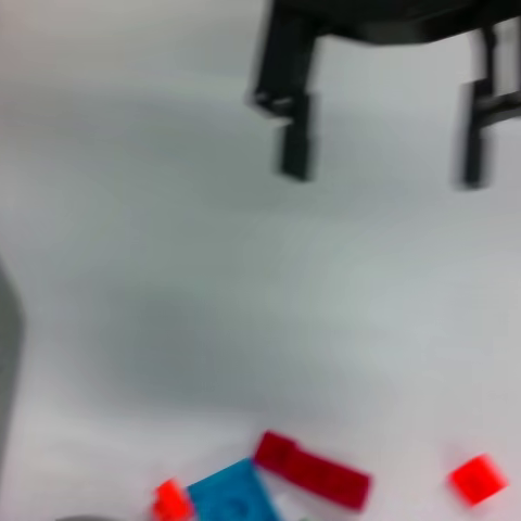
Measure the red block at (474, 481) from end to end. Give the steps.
Actual size: about 1.8 cm
Edges: (459, 492), (495, 468)
Size in the image = sqrt((495 - 459)^2 + (492 - 468)^2) = 43 px
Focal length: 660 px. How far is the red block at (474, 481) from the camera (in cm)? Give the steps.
Distance = focal length * actual size / size in the image = 660 * 1.8 / 43 = 27.6 cm
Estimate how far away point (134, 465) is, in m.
0.30
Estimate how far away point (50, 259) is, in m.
0.35
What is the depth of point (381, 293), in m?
0.33
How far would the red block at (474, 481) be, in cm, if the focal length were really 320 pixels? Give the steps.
Distance = focal length * actual size / size in the image = 320 * 1.8 / 43 = 13.4 cm
